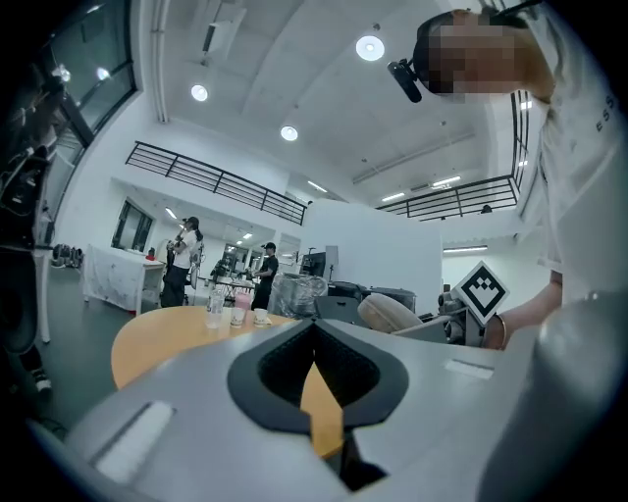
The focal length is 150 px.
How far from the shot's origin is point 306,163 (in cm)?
558.9

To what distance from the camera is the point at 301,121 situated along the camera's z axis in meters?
4.124

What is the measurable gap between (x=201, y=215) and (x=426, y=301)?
6.019 m

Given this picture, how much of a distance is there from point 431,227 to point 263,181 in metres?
5.028

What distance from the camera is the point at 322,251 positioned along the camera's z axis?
3.797 meters

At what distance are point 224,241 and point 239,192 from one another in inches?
166.49

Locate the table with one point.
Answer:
(148, 337)

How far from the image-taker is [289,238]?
5388 mm

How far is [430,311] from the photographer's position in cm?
164.7

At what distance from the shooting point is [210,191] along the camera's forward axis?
11.795ft

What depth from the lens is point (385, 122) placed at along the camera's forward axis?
12.016 ft

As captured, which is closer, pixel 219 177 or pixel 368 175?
pixel 219 177

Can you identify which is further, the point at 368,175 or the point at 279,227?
the point at 368,175

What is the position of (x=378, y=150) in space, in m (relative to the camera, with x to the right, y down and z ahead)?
(2.470, -3.822, 4.865)

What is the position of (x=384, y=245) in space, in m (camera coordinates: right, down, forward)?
(1.248, -0.059, 2.510)

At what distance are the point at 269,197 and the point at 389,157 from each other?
4937 millimetres

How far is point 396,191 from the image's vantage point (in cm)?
680.4

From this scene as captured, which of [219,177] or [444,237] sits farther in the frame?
[219,177]
